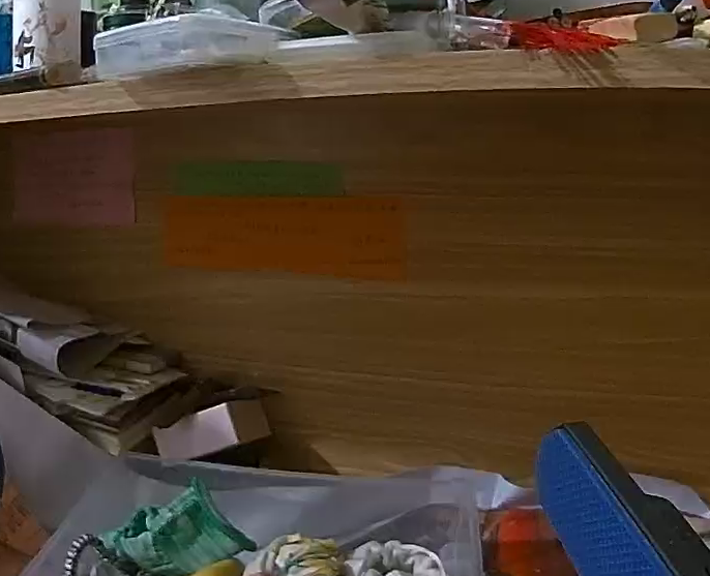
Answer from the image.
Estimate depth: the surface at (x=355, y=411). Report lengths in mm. The surface at (x=355, y=411) sits about 527 millimeters away.
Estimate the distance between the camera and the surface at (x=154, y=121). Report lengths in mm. That's 510 millimeters.
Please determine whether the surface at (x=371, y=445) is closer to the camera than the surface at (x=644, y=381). no
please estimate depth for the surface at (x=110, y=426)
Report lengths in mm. It's about 460 millimeters away.
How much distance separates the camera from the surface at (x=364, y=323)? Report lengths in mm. 506 millimeters from the camera.
